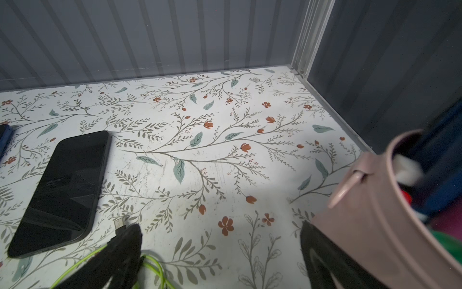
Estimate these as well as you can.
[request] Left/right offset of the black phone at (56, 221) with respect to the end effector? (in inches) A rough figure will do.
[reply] 7 inches left
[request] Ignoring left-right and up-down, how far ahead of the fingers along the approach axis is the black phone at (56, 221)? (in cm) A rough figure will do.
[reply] 5 centimeters
